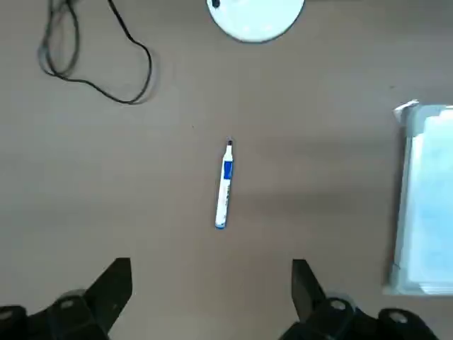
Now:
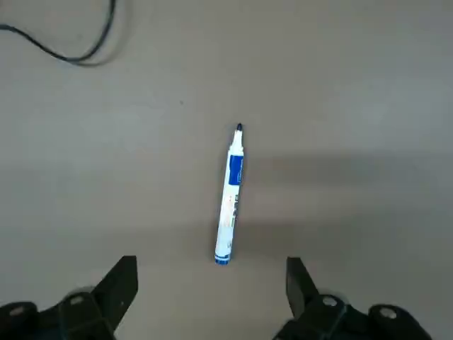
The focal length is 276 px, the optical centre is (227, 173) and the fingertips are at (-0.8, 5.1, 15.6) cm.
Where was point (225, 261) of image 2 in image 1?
[221, 227]
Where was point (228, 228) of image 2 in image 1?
[223, 206]
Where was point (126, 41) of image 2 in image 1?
[159, 88]
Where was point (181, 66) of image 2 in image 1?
[194, 103]
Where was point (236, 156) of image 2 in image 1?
[227, 161]
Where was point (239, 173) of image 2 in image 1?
[230, 172]
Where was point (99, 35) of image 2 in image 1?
[142, 85]
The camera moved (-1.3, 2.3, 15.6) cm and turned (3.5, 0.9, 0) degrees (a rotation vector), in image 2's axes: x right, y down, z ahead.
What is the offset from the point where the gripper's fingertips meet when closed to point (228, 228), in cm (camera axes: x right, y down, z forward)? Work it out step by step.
Match in image 1: (223, 206)
Lens distortion: small
Without the rotation = (223, 206) rotated by (-3.5, -0.9, 0) degrees = (219, 223)
Shift in x = 219 − 228 = -9 px, too small to triangulate
Depth ≈ 26.8 cm
Right of the camera = (x − centre x) × depth ÷ focal length = (228 − 227) × 26.8 ÷ 276 = 0.1 cm
Down from the camera = (y − centre y) × depth ÷ focal length = (228 − 173) × 26.8 ÷ 276 = 5.3 cm
From the fingertips = (right, down, depth) − fingertips = (0.1, 5.3, 26.8) − (-0.8, 5.1, 15.6) = (0.9, 0.2, 11.2) cm
Between the fingers? no
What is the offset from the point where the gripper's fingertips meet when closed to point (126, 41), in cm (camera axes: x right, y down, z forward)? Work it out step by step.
Match in image 1: (159, 88)
Lens distortion: small
Without the rotation = (159, 88) rotated by (-3.5, -0.9, 0) degrees = (156, 106)
Shift in y = 106 − 41 = 65 px
Pixels from centre = 106 − 173 = -67 px
Depth = (focal length × move down − pixels from centre × move ahead) ÷ shift = (276 × 2.3 − (-67) × 15.6) ÷ 65 = (634.8 − (-1045.2)) ÷ 65 = 1680 ÷ 65 = 25.8 cm
Right of the camera ≈ -9.6 cm
Down from the camera ≈ -12.5 cm
From the fingertips = (right, down, depth) − fingertips = (-9.6, -12.5, 25.8) − (-0.8, 5.1, 15.6) = (-8.8, -17.6, 10.2) cm
Between the fingers? no
